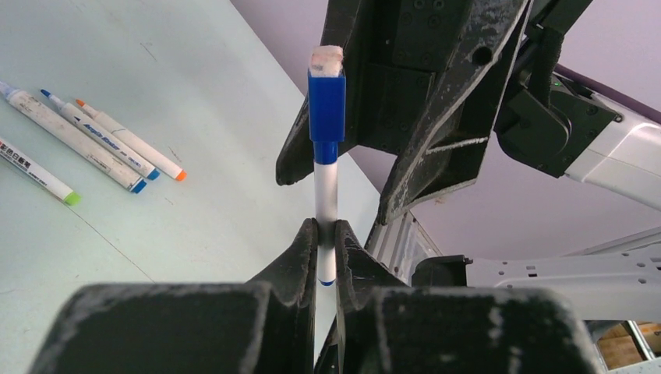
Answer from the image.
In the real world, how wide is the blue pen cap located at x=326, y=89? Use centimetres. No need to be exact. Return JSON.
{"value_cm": 1}
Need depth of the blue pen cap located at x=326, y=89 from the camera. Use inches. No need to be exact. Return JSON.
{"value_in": 4}
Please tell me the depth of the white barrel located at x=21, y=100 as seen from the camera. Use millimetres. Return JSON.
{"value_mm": 258}
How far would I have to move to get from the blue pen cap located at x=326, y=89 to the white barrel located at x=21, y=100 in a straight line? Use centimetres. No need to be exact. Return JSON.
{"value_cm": 29}
